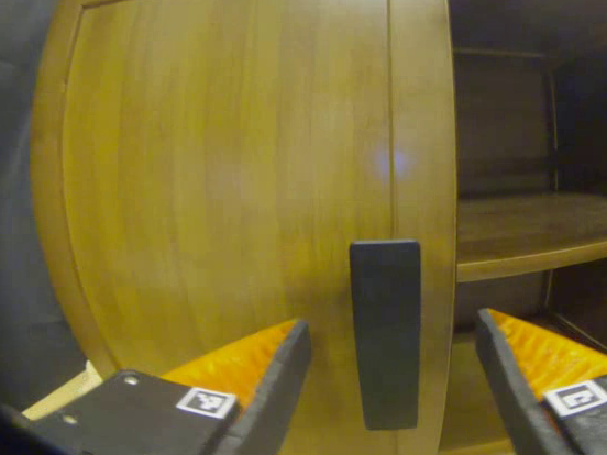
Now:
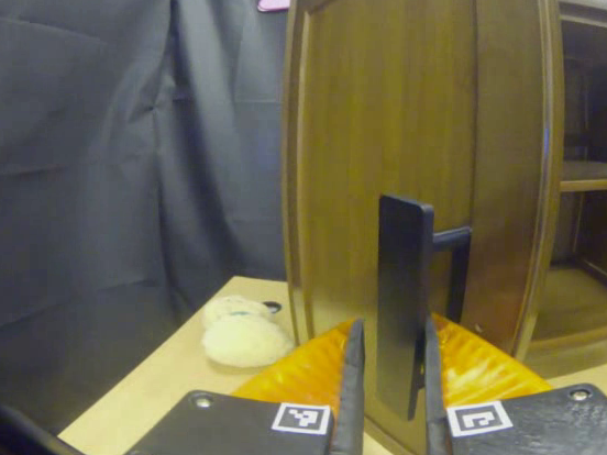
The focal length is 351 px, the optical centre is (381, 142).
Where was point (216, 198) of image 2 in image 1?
hidden
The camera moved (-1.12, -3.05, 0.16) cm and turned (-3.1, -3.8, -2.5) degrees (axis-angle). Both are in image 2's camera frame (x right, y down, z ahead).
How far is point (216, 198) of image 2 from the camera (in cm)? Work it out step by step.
Same point in image 1: hidden, so can't triangulate
Depth by eye ~ 67.8 cm
